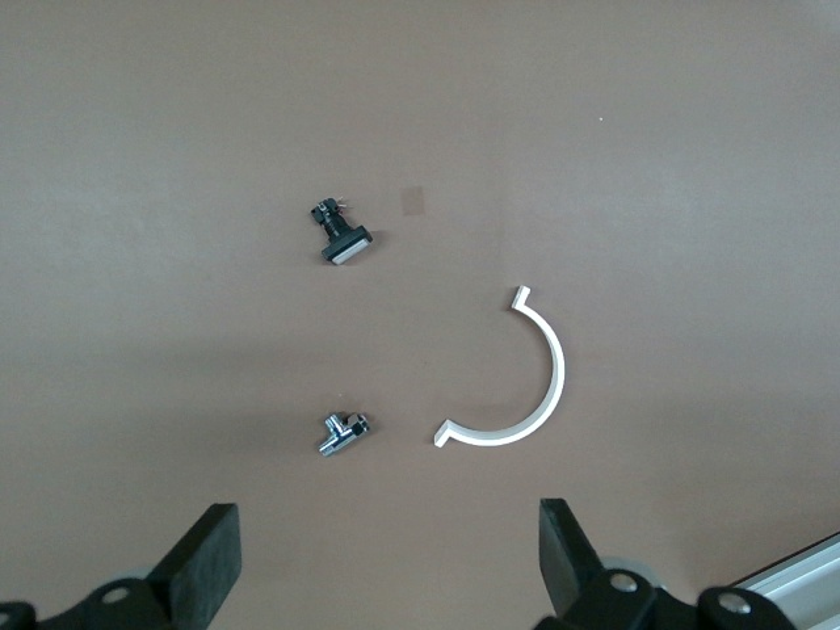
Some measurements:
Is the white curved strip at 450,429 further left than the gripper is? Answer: no
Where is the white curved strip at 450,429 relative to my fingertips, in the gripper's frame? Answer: right: 3.8 centimeters, down: 8.8 centimeters, forward: 37.7 centimeters
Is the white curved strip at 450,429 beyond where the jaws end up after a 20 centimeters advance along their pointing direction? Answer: yes
